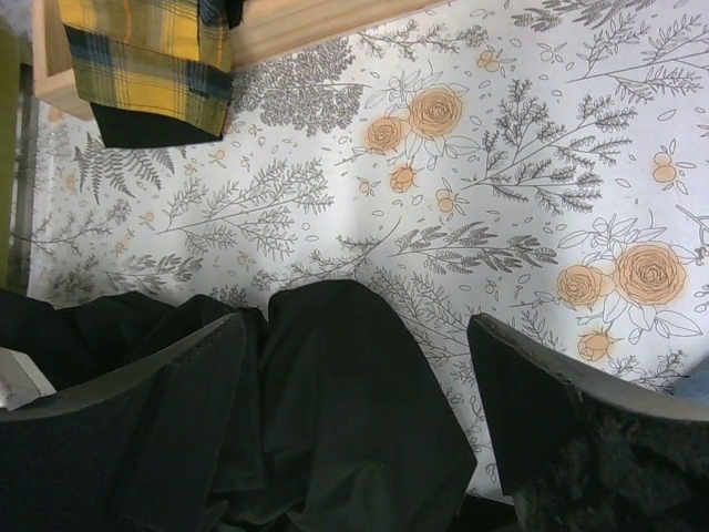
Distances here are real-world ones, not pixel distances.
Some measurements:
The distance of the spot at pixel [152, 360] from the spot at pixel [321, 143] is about 28cm.
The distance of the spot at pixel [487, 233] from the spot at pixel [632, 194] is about 9cm.
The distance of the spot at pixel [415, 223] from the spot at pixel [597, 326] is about 14cm.
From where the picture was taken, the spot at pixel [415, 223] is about 32cm away.
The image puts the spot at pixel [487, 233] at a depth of 30cm.
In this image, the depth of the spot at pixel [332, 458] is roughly 24cm.
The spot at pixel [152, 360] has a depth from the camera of 10cm.
